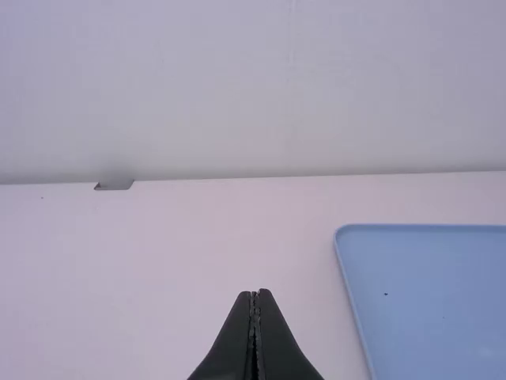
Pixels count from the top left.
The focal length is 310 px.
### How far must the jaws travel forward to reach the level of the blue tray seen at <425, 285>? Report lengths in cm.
around 20.0 cm

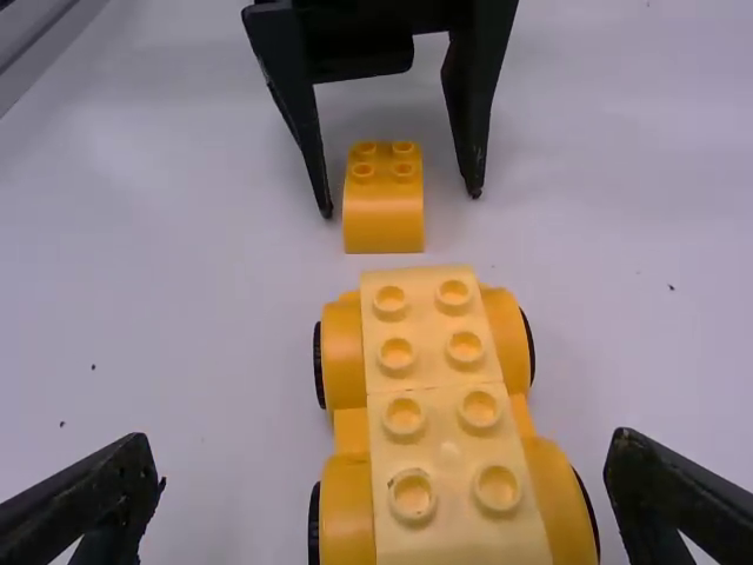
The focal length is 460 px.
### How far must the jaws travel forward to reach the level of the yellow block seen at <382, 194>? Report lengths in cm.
around 10.8 cm

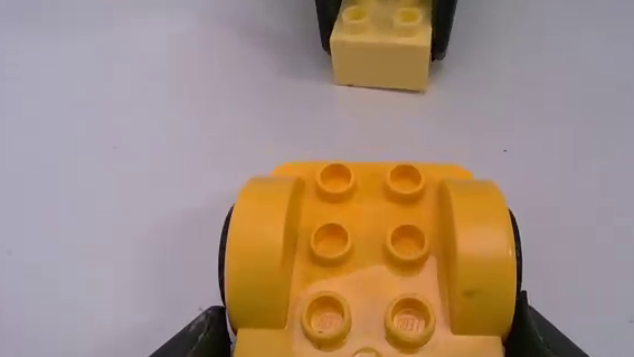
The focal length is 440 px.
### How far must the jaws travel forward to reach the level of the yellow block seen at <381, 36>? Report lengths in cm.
around 7.4 cm

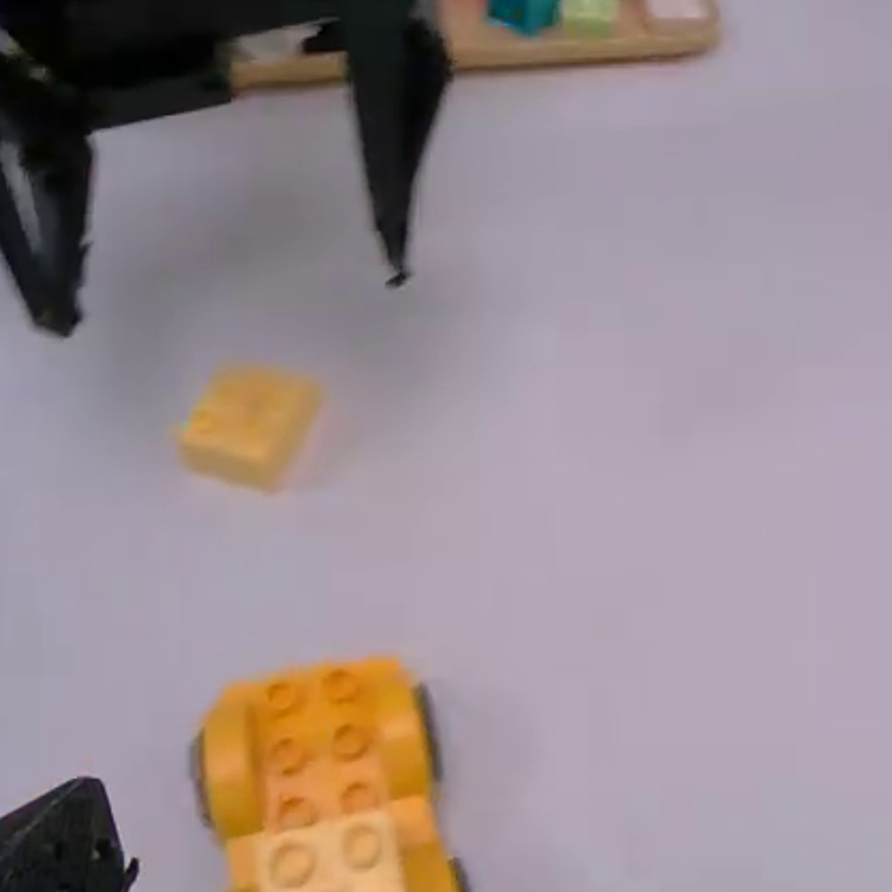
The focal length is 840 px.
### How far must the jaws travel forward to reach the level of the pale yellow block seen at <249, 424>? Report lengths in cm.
around 19.2 cm

